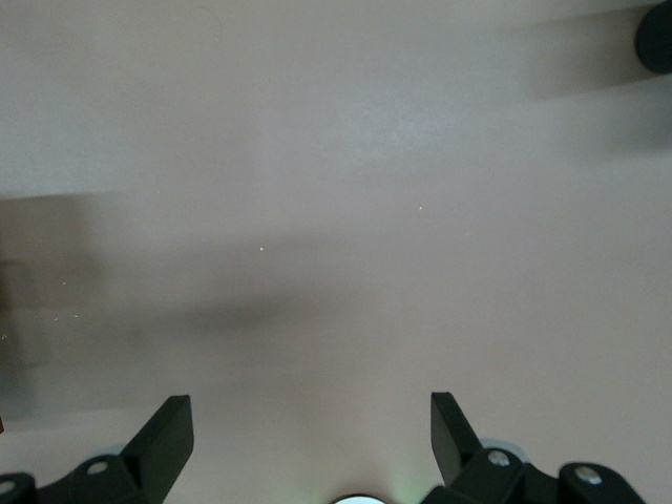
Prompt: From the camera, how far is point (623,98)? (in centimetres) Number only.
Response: 58.0

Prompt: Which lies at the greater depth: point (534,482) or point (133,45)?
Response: point (133,45)

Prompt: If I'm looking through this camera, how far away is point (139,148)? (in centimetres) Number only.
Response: 58.7

